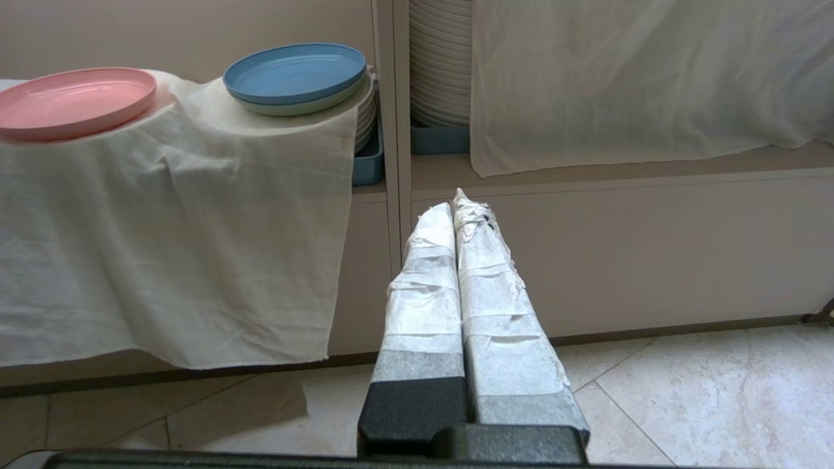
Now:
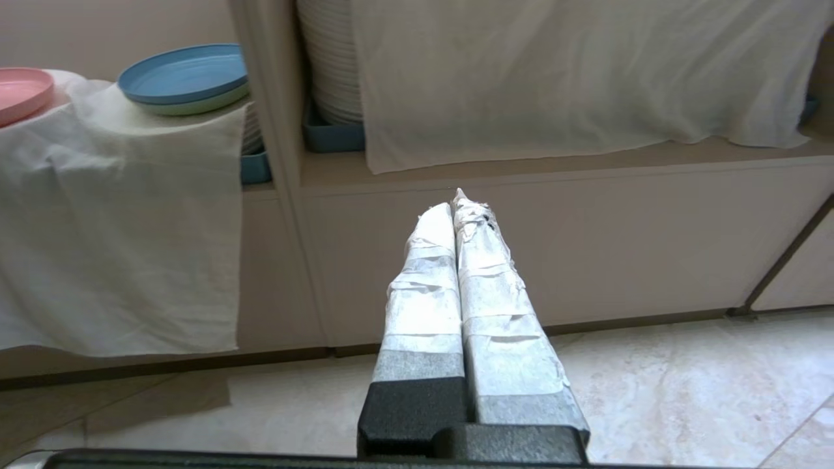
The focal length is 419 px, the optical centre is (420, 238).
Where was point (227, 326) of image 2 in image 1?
[321, 333]
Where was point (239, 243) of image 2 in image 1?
[342, 246]
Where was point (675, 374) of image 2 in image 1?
[756, 381]
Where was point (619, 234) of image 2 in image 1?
[713, 239]
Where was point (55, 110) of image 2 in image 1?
[163, 110]
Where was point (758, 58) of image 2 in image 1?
out of view
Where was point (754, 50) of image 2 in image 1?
out of view
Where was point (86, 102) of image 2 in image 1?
[191, 102]
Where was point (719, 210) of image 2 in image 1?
[816, 215]
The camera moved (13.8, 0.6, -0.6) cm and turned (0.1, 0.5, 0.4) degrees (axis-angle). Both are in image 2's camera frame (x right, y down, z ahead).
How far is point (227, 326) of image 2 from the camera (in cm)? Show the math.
Match in image 1: (321, 333)
Lens distortion: small
Without the rotation = (321, 333) rotated by (-0.1, -0.5, -0.4) degrees = (318, 335)
Disparity in x = 318 − 227 = 91 px
Pixels from centre = 318 − 420 = -102 px
Depth = (focal length × move right − pixels from centre × move ahead) ÷ disparity = (419 × 13.8 − (-102) × (-0.6)) ÷ 91 = (5782.2 − 61.2) ÷ 91 = 5721 ÷ 91 = 62.9 cm
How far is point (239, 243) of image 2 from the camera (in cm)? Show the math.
Match in image 1: (342, 246)
Lens distortion: small
Without the rotation = (342, 246) rotated by (-0.1, -0.5, -0.4) degrees = (338, 247)
Disparity in x = 338 − 239 = 99 px
Pixels from centre = 338 − 420 = -82 px
Depth = (focal length × move right − pixels from centre × move ahead) ÷ disparity = (419 × 13.8 − (-82) × (-0.6)) ÷ 99 = (5782.2 − 49.2) ÷ 99 = 5733 ÷ 99 = 57.9 cm
